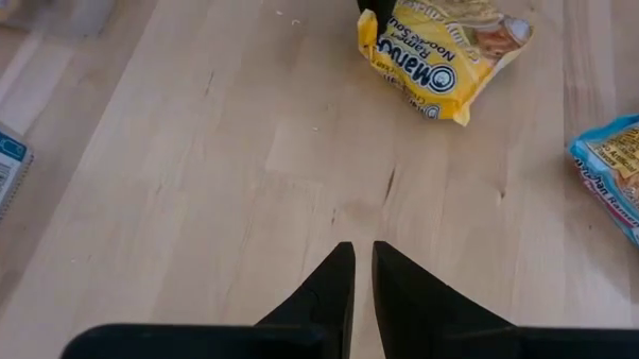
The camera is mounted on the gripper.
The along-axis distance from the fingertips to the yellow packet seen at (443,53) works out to 19.7 centimeters.
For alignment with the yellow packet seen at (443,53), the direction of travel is right.
